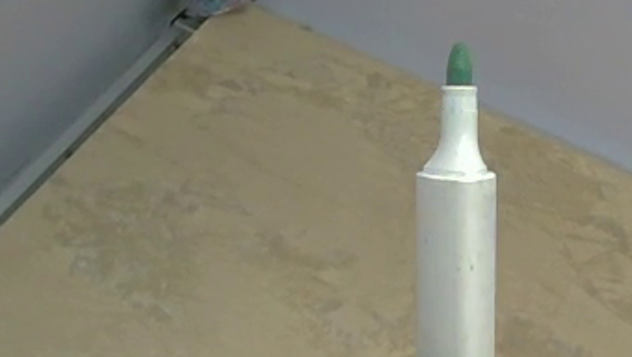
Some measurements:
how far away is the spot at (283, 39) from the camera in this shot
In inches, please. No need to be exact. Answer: 29 inches
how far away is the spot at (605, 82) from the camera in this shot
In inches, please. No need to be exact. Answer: 27 inches
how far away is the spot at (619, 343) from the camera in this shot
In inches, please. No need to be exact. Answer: 22 inches
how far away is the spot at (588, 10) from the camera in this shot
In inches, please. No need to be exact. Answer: 26 inches
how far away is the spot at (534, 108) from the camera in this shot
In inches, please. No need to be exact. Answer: 29 inches
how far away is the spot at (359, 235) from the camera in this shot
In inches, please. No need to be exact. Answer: 24 inches
